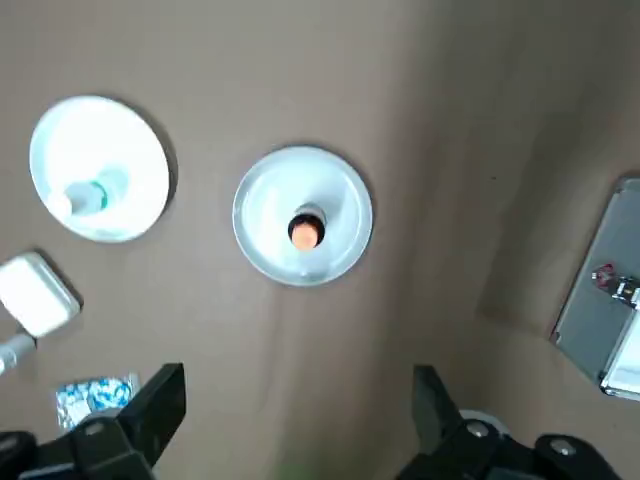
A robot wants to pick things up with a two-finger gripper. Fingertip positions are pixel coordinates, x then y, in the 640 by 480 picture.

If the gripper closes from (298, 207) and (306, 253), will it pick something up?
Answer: Yes

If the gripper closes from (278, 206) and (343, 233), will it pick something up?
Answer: No

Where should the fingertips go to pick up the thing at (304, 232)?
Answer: [[300, 253], [312, 205]]

